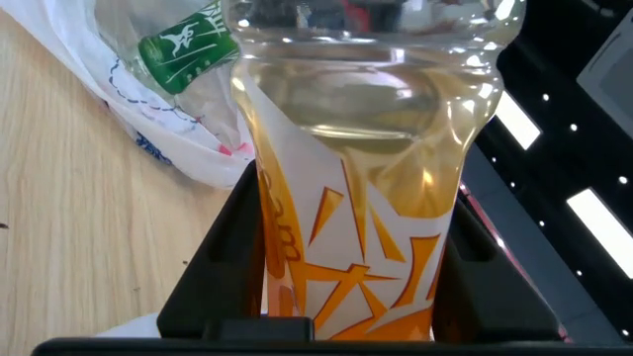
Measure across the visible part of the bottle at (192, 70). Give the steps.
Physical size: about 16.4 cm
Edge pixels: (169, 27), (232, 146)
Apparent size = sqrt((232 - 169)^2 + (146 - 27)^2) = 135 px
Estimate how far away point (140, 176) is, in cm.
27.8
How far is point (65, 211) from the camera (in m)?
0.192
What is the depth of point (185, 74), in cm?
37.1
